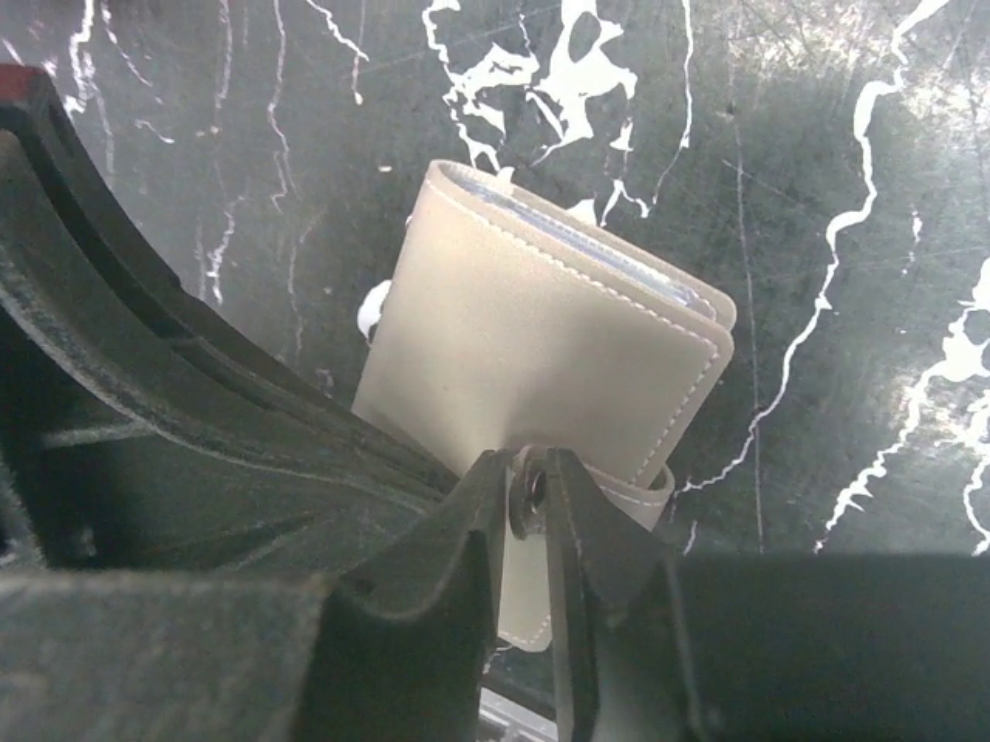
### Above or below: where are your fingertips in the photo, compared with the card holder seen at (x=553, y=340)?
below

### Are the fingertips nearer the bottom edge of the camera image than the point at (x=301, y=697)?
no

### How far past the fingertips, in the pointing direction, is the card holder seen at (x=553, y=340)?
roughly 1.7 cm

